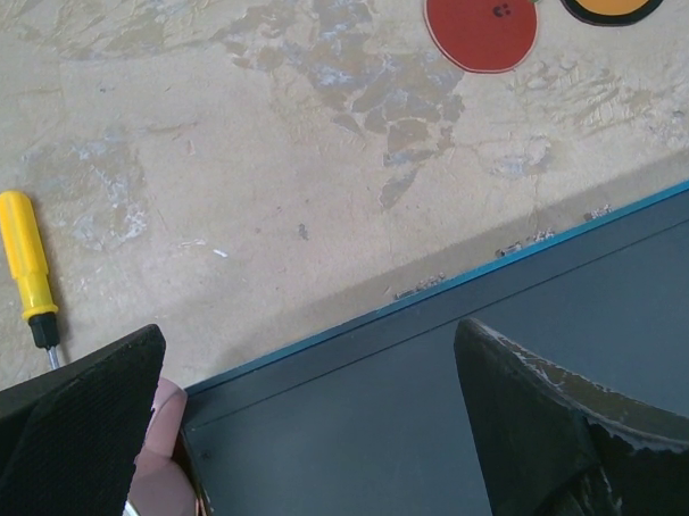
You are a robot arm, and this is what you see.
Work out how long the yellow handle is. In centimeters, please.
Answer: 7.8 cm
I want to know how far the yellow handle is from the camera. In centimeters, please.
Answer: 29.3 cm
